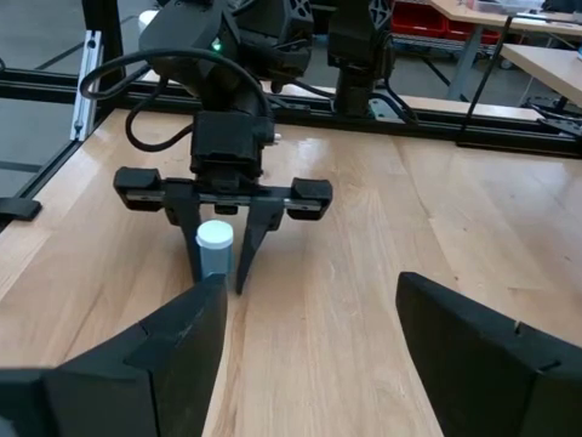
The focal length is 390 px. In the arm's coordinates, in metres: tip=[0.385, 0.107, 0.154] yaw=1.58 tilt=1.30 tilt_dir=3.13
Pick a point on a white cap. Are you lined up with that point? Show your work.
White cap: at (216, 231)
Spot straight below the gripper: below the image
Error right in the image ≈ -0.046 m
Error up in the image ≈ 0.152 m
Image right, in the arm's axes = (cos(yaw), sin(yaw)) = (cos(1.58), sin(1.58)) = (-0.009, 1.000)
Image up, in the arm's axes = (-sin(yaw), cos(yaw)) = (-1.000, -0.009)
Move = error right × image right + error up × image up = -0.046 × (-0.009, 1.000) + 0.152 × (-1.000, -0.009) = (-0.152, -0.047) m
Goal = tip + move = (0.385, 0.107) + (-0.152, -0.047) = (0.233, 0.060) m
Length of the move = √((-0.152)² + (-0.047)²) = 0.159 m
Lined up (within 0.02 m)? 0.159 ≥ 0.02, so no
